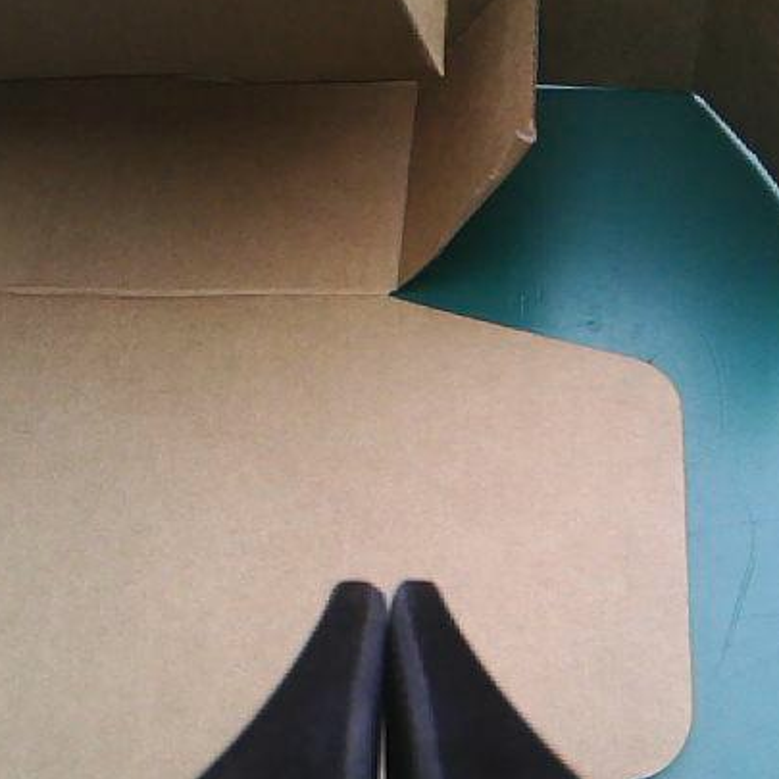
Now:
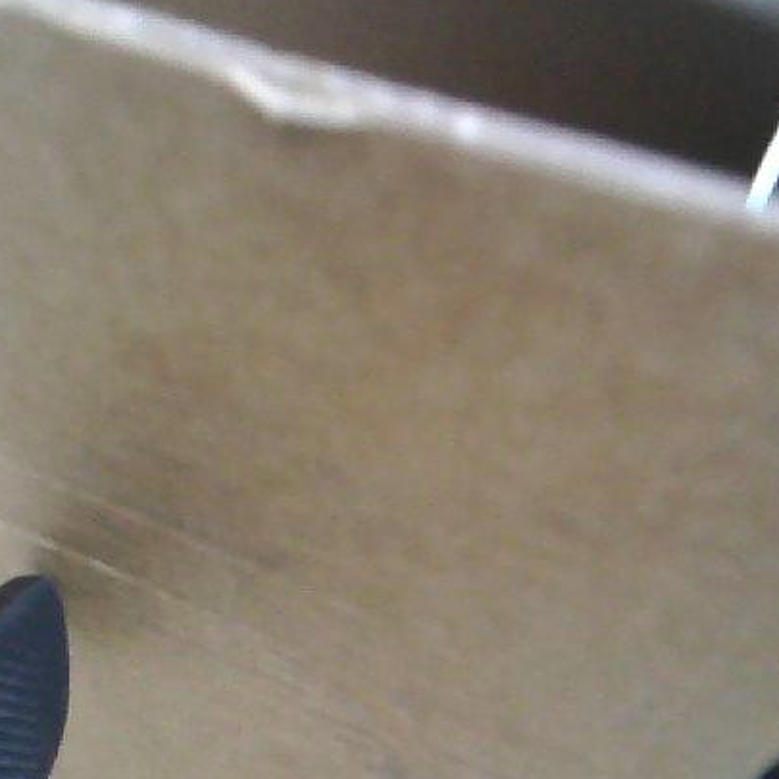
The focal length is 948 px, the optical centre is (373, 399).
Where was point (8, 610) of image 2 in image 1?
on the gripper
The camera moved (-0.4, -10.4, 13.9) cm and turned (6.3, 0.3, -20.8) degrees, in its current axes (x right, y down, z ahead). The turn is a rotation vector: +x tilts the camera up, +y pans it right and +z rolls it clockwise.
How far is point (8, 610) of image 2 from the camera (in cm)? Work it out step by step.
Match in image 1: it moves with the camera, so can't triangulate
Depth ≈ 10.6 cm
